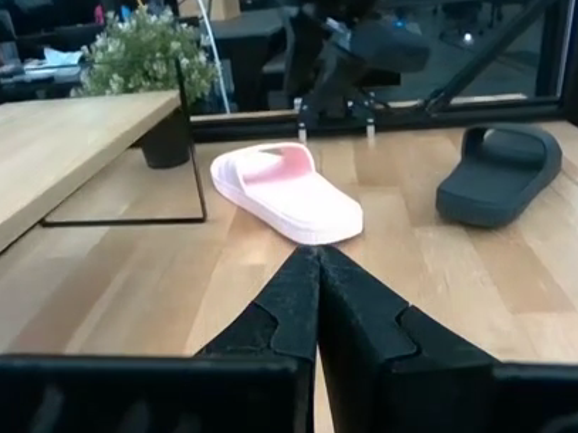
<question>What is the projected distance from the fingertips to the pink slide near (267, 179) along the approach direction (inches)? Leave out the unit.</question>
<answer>16.3</answer>
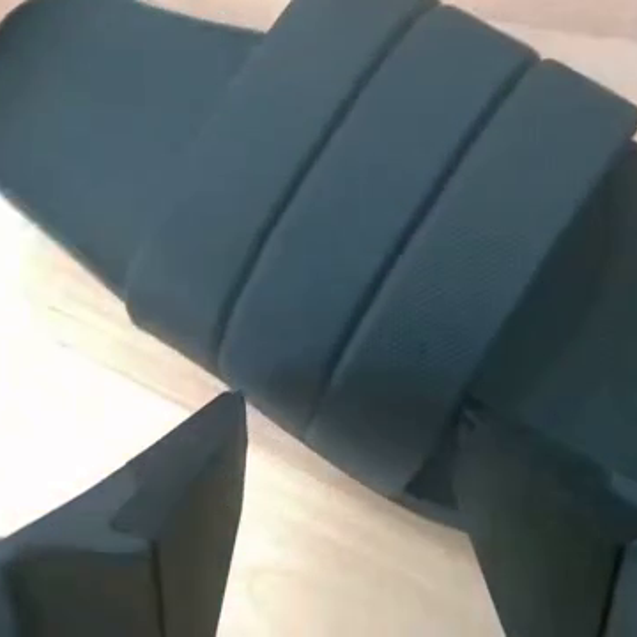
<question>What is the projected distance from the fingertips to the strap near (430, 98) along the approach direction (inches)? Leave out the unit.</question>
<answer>0.7</answer>
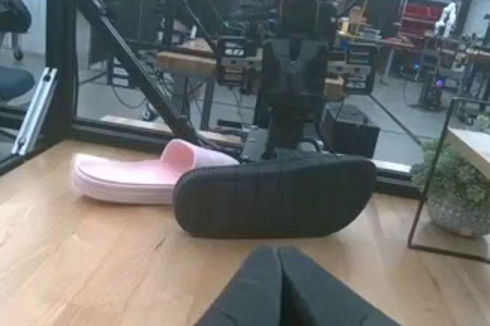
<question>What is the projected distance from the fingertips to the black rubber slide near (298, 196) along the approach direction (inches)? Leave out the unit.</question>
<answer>15.8</answer>
